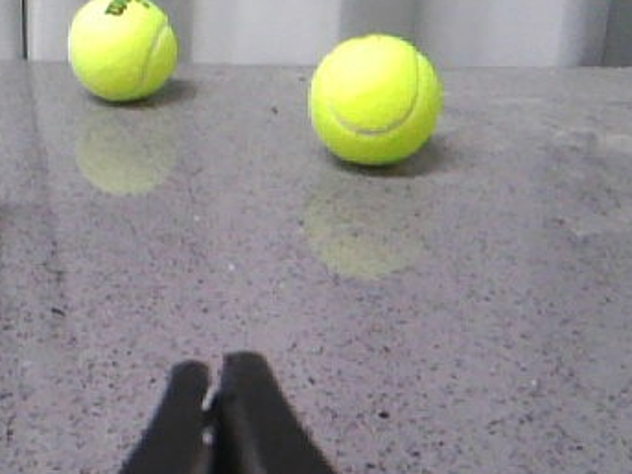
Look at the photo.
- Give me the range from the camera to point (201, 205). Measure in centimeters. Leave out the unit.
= 42.1
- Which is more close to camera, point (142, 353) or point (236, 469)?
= point (236, 469)
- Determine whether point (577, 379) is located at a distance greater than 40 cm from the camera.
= no
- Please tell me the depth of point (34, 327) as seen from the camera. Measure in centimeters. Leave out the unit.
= 31.8
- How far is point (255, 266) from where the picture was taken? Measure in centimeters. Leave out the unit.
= 36.8
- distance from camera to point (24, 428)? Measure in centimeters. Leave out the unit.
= 26.7
